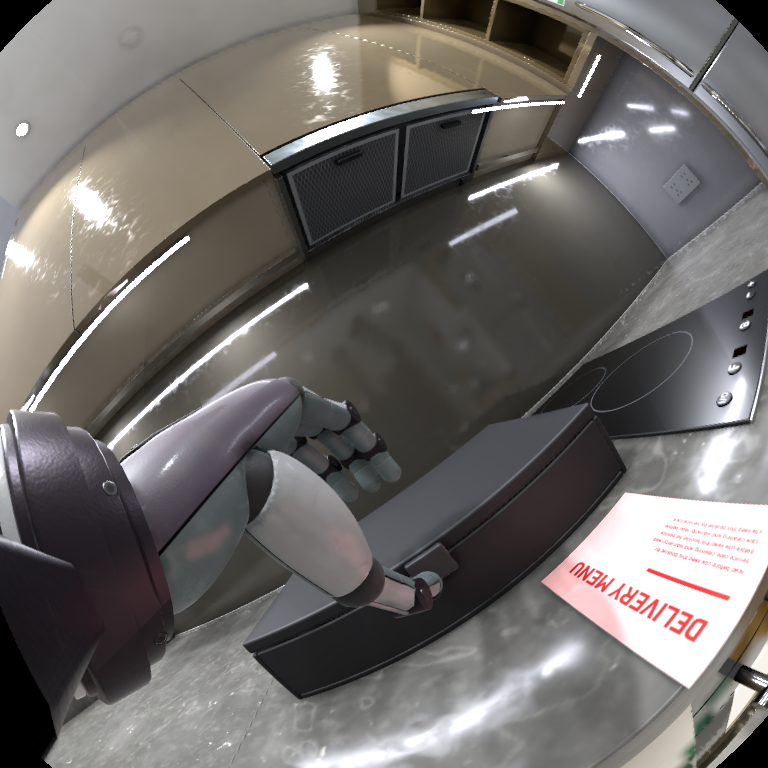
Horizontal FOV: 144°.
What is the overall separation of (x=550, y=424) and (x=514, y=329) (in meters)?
0.522

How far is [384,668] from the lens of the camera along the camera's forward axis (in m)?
0.166

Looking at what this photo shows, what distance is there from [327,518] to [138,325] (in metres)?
0.679

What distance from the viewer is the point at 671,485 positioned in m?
0.137

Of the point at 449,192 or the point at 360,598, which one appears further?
the point at 449,192

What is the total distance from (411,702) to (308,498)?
6.98 inches

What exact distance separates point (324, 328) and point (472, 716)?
70.1 cm

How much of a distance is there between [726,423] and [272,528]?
0.279 m

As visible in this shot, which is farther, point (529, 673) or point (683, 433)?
point (683, 433)

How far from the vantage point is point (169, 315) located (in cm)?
55.1

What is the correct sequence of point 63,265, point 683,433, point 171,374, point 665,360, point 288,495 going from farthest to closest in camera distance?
point 171,374 > point 63,265 > point 665,360 > point 683,433 > point 288,495

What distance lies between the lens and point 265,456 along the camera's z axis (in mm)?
82

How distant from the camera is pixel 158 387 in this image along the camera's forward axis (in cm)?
65.9

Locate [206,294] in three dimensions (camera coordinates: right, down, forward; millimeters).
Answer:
(-399, -201, 588)

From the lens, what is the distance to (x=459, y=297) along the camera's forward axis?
711mm

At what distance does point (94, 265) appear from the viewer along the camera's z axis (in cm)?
37.5

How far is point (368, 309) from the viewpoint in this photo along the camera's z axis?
702 mm

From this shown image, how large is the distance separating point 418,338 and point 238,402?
0.622 metres

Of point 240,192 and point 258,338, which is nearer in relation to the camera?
point 240,192

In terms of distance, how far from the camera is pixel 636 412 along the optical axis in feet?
0.830

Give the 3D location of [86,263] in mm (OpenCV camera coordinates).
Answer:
(-608, -246, 377)

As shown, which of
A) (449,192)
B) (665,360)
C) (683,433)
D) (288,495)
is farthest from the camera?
(449,192)

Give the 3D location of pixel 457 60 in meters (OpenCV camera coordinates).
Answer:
(0.223, -0.981, 0.532)
